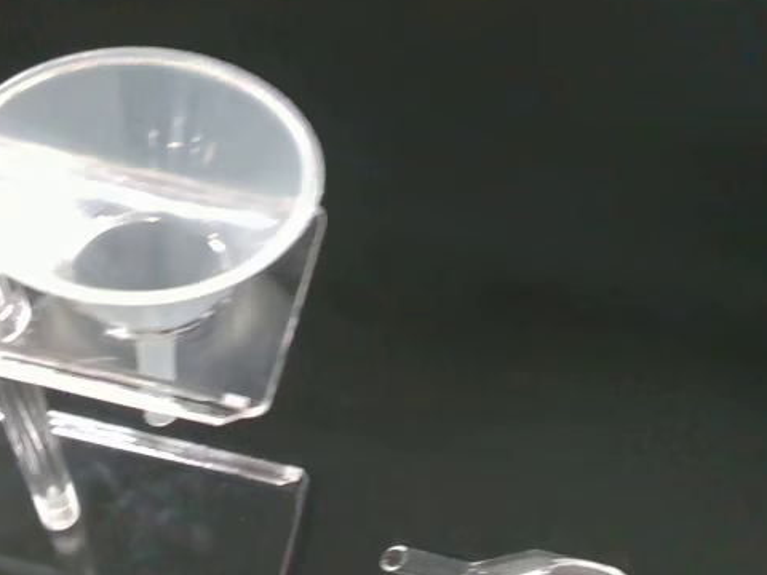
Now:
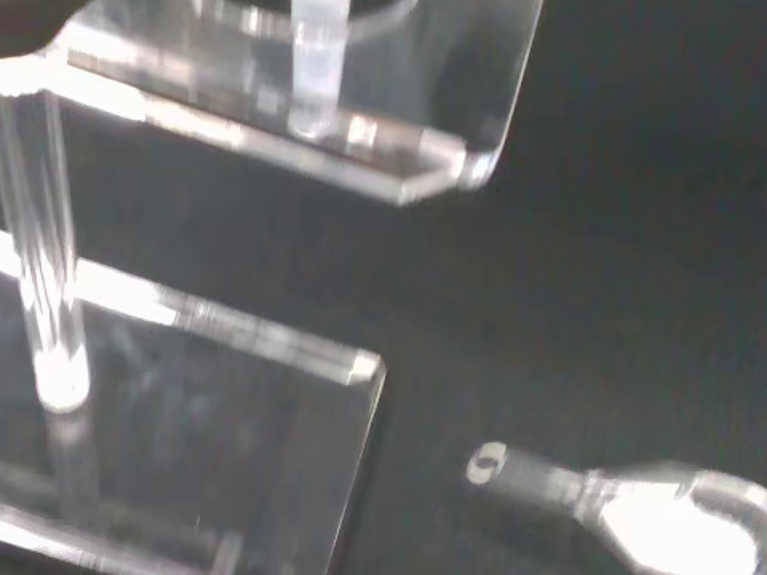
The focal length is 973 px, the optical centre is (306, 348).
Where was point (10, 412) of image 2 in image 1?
[20, 537]
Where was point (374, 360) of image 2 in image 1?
[300, 470]
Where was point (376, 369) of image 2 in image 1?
[301, 476]
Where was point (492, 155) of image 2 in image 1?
[265, 401]
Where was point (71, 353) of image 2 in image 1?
[61, 489]
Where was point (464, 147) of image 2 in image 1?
[249, 401]
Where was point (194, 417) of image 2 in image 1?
[161, 528]
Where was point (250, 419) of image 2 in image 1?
[204, 525]
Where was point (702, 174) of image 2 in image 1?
[577, 283]
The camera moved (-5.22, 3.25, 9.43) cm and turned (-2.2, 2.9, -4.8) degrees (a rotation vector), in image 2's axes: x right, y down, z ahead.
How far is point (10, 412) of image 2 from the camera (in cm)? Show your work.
Same point in image 1: (20, 537)
Lens distortion: small
Without the rotation = (20, 537) rotated by (2.2, -2.9, 4.8) degrees = (-46, 475)
Disparity in y = 475 - 412 = 63 px
Pixels from centre = 475 - 348 = 127 px
Depth = (focal length · move down - pixels from centre · move ahead) / disparity = (973 · 3.25 - 127 · 9.43) / 63 = (3162.25 - 1197.61) / 63 = 1964.64 / 63 = 31.2 cm
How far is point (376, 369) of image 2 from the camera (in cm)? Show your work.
Same point in image 1: (301, 476)
Lens distortion: small
Without the rotation = (301, 476) rotated by (2.2, -2.9, 4.8) degrees = (243, 435)
Disparity in x = 243 - 376 = -133 px
Pixels from centre = 243 - 306 = -63 px
Depth = (focal length · move right - pixels from centre · move ahead) / disparity = (973 · (-5.22) - (-63) · 9.43) / (-133) = (-5079.06 - (-594.09)) / (-133) = -4484.97 / (-133) = 33.7 cm
